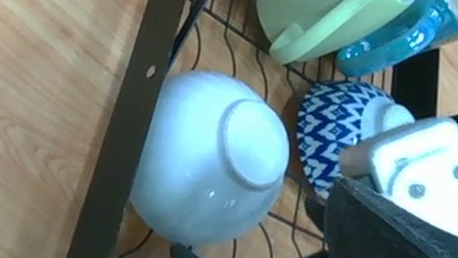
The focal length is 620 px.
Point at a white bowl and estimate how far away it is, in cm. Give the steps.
Position in the image: (215, 154)
Endpoints: (146, 142), (280, 183)
Span in the image = √((280 − 146)² + (183 − 142)²) = 140 px
True span ≈ 8.6 cm
Depth = focal length × true span / span in the image = 620 × 8.6 / 140 = 38.1 cm
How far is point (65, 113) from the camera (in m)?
0.41
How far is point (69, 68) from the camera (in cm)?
41.7
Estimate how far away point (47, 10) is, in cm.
41.7
